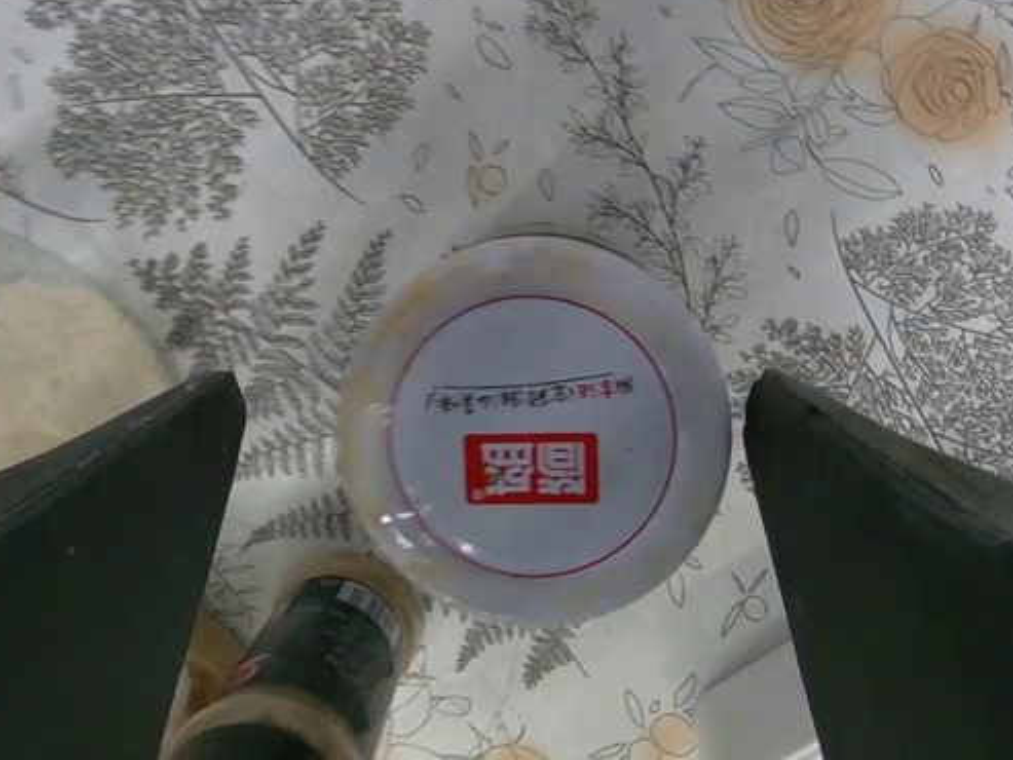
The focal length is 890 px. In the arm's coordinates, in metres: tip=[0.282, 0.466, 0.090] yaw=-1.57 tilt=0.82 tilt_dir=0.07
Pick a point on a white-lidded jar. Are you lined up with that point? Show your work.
White-lidded jar: pixel (537, 426)
Going straight down, the gripper lands at: (488, 386)
Gap right in the image ≈ 0.009 m
Gap up in the image ≈ -0.003 m
Image right, in the arm's axes = (cos(yaw), sin(yaw)) = (cos(-1.57), sin(-1.57)) = (0.001, -1.000)
Image up, in the arm's axes = (-sin(yaw), cos(yaw)) = (1.000, 0.001)
Move = gap right × image right + gap up × image up = 0.009 × (0.001, -1.000) + (-0.003) × (1.000, 0.001) = (-0.003, -0.009) m
Goal = tip + move = (0.282, 0.466) + (-0.003, -0.009) = (0.279, 0.457) m
Length of the move = √((-0.003)² + (-0.009)²) = 0.009 m
Lined up (within 0.02 m)? 0.009 < 0.02, so yes
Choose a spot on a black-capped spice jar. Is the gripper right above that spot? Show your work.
Black-capped spice jar: pixel (301, 709)
Going straight down, the gripper lands at: (488, 386)
Gap right in the image ≈ -0.037 m
Gap up in the image ≈ -0.064 m
Image right, in the arm's axes = (cos(yaw), sin(yaw)) = (cos(-1.57), sin(-1.57)) = (0.001, -1.000)
Image up, in the arm's axes = (-sin(yaw), cos(yaw)) = (1.000, 0.001)
Move = gap right × image right + gap up × image up = -0.037 × (0.001, -1.000) + (-0.064) × (1.000, 0.001) = (-0.064, 0.037) m
Goal = tip + move = (0.282, 0.466) + (-0.064, 0.037) = (0.218, 0.503) m
Length of the move = √((-0.064)² + 0.037²) = 0.074 m
Lined up (within 0.02 m)? 0.074 ≥ 0.02, so no
